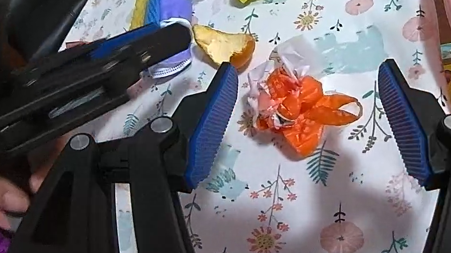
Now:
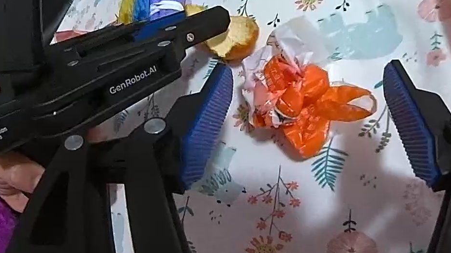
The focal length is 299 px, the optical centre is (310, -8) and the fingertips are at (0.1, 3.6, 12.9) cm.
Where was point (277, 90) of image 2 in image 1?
[278, 97]
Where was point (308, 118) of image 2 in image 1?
[304, 121]
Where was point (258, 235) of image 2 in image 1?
[259, 226]
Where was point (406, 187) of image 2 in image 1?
[389, 182]
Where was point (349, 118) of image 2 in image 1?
[339, 122]
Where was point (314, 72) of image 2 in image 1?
[310, 82]
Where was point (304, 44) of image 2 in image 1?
[302, 59]
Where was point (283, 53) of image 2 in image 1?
[284, 66]
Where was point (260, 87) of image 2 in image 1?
[263, 95]
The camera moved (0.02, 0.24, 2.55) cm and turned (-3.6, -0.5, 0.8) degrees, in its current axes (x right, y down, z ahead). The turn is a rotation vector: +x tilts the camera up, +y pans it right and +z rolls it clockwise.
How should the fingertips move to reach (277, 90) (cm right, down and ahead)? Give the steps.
In image 1: (278, 97)
Lens distortion: too large to triangulate
Depth by eye ≈ 13.2 cm
Right of the camera ≈ -1.5 cm
Down from the camera ≈ 4.5 cm
From the fingertips = (right, down, depth) − fingertips = (-1.5, 4.5, 13.2) − (0.1, 3.6, 12.9) = (-1.6, 0.9, 0.3) cm
Between the fingers? yes
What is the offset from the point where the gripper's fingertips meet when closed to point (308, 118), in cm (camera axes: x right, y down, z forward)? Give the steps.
In image 1: (304, 121)
Lens distortion: too large to triangulate
Depth by eye ≈ 12.9 cm
Right of the camera ≈ -0.1 cm
Down from the camera ≈ 5.8 cm
From the fingertips = (right, down, depth) − fingertips = (-0.1, 5.8, 12.9) − (0.1, 3.6, 12.9) = (-0.2, 2.2, 0.0) cm
Between the fingers? no
